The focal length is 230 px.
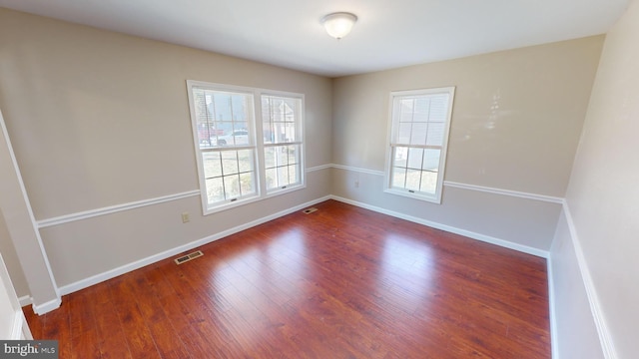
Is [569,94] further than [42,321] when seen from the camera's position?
Yes

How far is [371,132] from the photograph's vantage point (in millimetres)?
3979

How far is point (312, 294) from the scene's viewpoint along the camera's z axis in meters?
2.17

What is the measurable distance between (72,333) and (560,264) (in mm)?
3956

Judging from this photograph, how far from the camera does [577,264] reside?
146cm

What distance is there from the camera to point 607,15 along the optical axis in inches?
69.6

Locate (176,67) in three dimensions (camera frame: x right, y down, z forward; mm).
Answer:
(-1526, -1197, 2498)

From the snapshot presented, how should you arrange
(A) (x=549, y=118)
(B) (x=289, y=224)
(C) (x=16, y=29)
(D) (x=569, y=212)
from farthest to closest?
1. (B) (x=289, y=224)
2. (A) (x=549, y=118)
3. (D) (x=569, y=212)
4. (C) (x=16, y=29)

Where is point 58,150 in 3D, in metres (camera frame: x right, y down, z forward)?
(-2.19, -0.25, 1.97)

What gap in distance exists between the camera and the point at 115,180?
2.27 metres

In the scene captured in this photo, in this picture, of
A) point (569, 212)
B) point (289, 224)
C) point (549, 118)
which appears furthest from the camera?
point (289, 224)

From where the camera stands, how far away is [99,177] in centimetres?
218

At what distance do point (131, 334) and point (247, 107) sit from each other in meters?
2.66

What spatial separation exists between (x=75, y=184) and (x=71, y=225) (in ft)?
1.23

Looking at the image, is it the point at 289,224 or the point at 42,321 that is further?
the point at 289,224

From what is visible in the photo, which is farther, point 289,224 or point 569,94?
point 289,224

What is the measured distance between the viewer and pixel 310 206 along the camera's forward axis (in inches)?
175

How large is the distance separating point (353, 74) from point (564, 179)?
3066mm

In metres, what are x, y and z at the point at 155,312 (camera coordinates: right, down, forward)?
(-1.37, 1.11, 1.95)

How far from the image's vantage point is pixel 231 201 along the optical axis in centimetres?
329

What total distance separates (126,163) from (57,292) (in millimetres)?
1235

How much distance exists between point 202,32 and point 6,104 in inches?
60.1

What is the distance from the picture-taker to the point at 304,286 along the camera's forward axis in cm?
228
